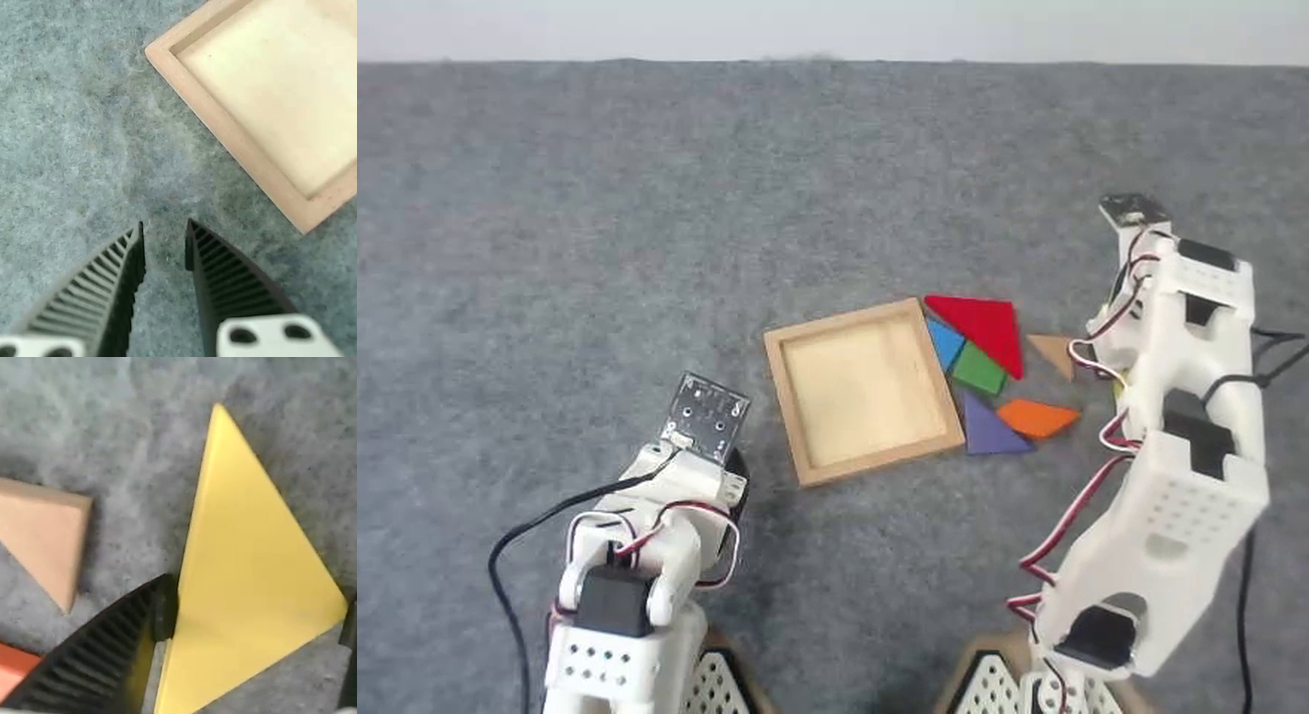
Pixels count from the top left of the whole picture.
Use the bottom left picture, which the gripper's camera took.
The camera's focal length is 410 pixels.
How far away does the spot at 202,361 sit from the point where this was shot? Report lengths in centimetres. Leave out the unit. 9.5
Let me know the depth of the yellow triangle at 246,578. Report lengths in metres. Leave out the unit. 0.109
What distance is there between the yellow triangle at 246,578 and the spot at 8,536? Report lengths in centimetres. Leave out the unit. 6.2
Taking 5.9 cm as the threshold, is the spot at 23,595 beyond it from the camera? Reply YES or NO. YES
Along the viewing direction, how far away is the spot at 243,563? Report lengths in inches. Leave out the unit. 4.2
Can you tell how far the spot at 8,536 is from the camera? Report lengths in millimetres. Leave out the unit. 107
